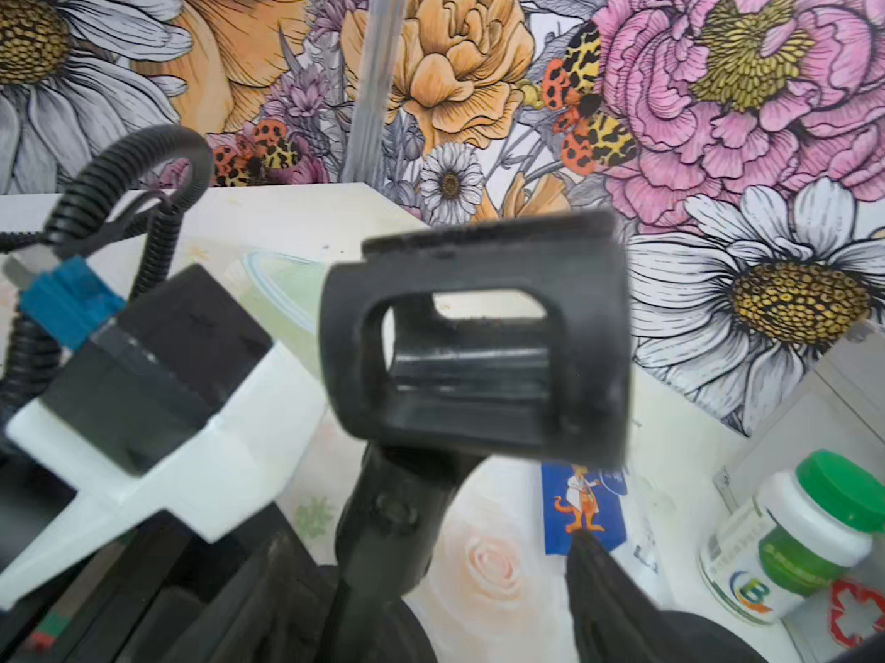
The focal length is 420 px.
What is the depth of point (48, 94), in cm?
43.6
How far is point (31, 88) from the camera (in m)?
0.426
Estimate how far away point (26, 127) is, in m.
0.437
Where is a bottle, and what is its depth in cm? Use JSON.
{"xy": [799, 531], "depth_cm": 23.5}
